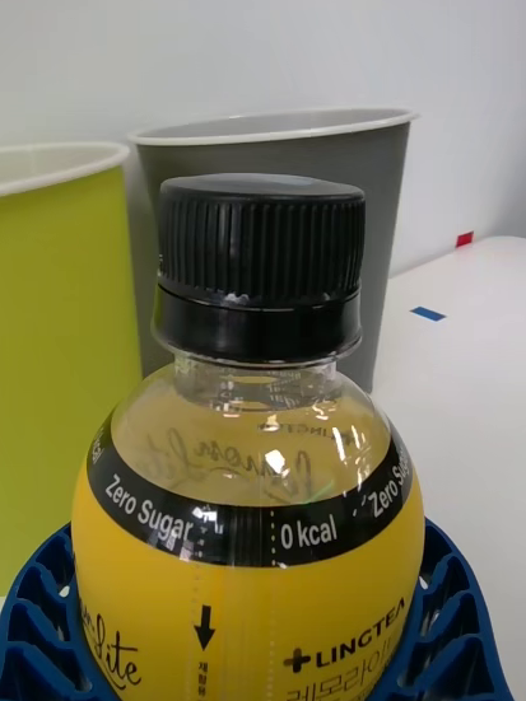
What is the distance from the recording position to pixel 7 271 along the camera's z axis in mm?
198

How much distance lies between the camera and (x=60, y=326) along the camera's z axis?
228 millimetres

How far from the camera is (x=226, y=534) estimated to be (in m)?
0.080

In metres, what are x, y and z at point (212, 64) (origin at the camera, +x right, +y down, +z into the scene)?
(-0.044, -0.249, 0.424)

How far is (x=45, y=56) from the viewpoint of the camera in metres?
0.346

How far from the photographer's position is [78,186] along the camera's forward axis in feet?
0.683

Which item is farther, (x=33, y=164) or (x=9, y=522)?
(x=33, y=164)

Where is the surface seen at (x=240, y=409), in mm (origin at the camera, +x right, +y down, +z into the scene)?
(-4, 10, 89)

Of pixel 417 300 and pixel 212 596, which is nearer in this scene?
pixel 212 596

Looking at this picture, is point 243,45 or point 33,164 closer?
point 33,164

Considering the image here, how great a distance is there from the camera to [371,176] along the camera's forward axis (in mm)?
313

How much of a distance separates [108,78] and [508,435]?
0.415m

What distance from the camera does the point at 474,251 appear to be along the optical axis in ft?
2.500

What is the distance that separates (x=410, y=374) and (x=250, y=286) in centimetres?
41.9

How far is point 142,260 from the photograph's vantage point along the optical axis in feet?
1.438

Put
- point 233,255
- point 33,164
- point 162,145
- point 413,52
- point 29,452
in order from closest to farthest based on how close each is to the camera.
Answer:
1. point 233,255
2. point 29,452
3. point 162,145
4. point 33,164
5. point 413,52

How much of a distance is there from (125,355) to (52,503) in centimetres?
8.9

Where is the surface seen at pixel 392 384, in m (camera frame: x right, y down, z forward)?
(0.118, 0.031, 0.460)

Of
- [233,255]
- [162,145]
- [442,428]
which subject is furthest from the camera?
[442,428]

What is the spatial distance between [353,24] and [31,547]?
0.541 m

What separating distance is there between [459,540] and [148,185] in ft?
1.003

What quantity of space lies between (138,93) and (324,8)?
0.707 feet

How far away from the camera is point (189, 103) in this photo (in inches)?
16.74
